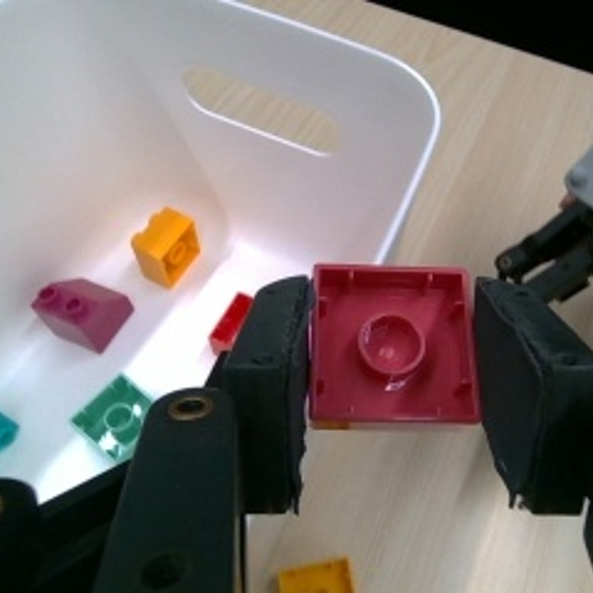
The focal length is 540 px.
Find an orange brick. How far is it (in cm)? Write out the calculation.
Location: (164, 245)
Endpoints: (144, 272), (191, 218)
Apparent size = √((191 - 144)² + (272 - 218)²) = 72 px
True size ≈ 4.1 cm
Depth = focal length · true size / apparent size = 540 · 4.1 / 72 = 30.8 cm
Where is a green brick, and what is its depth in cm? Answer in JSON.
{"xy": [114, 416], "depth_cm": 25.0}
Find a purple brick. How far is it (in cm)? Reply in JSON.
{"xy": [82, 310], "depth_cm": 26.5}
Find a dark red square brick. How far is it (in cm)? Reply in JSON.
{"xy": [394, 347], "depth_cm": 9.7}
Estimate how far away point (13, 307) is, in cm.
27.4
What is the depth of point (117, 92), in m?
0.266
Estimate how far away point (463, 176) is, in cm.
38.5
